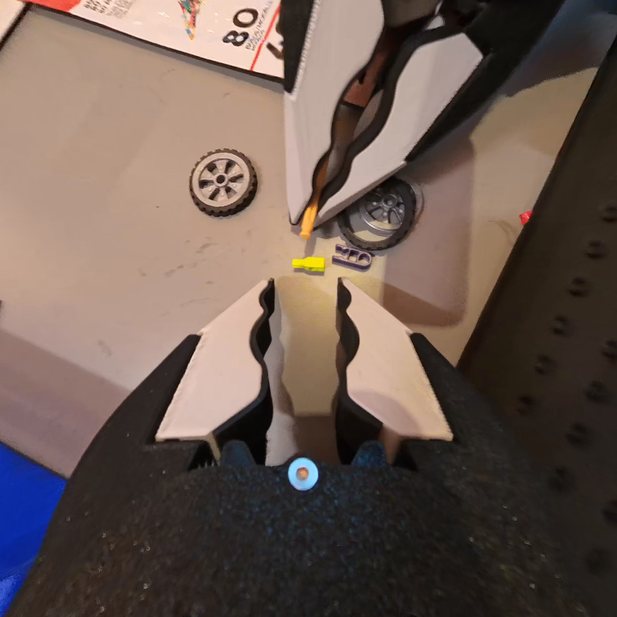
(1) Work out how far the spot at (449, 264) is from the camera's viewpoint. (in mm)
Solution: 155 millimeters.
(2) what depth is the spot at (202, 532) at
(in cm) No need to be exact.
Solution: 4 centimeters.
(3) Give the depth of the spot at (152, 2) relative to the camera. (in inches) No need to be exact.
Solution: 8 inches.
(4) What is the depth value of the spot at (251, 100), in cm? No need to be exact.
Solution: 18 centimeters.
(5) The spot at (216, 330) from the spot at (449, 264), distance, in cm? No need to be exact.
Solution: 14 centimeters.
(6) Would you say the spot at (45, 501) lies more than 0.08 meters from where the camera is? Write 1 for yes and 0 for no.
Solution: 1
